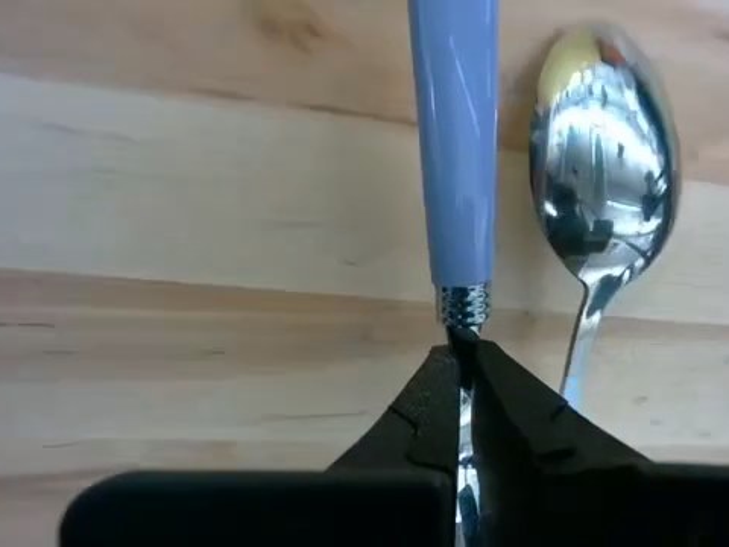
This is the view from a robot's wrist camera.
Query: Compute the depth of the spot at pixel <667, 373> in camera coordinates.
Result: approx. 0.147 m
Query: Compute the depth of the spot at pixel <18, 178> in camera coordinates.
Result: approx. 0.116 m
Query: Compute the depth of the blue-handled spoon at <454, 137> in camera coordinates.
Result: approx. 0.083 m
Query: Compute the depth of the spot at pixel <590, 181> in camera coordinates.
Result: approx. 0.111 m
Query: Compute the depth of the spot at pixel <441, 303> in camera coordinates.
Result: approx. 0.097 m
